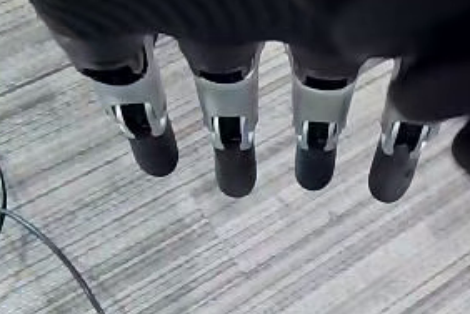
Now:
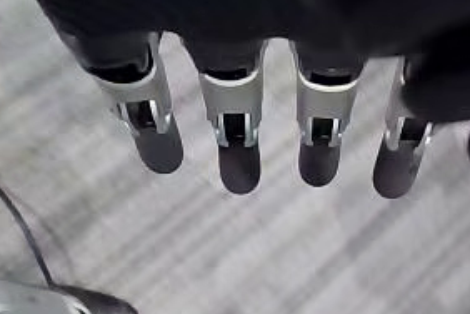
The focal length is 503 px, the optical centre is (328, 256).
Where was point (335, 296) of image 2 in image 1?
out of view
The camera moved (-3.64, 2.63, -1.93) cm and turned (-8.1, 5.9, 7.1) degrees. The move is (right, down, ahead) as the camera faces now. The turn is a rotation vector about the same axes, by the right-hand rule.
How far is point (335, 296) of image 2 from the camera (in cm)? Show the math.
Match in image 1: out of view, so can't triangulate
Depth ≈ 62.3 cm
